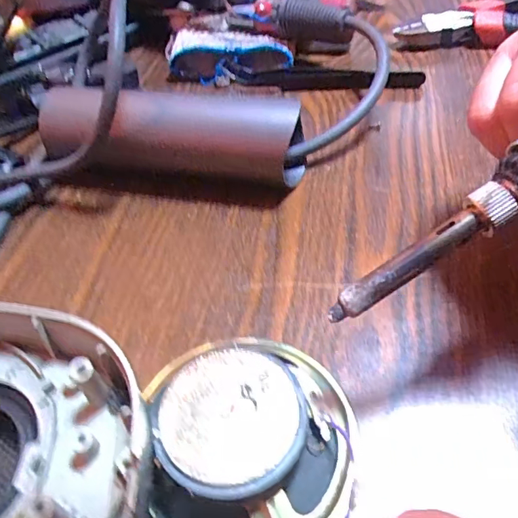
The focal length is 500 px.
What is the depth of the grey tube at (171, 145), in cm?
23.9
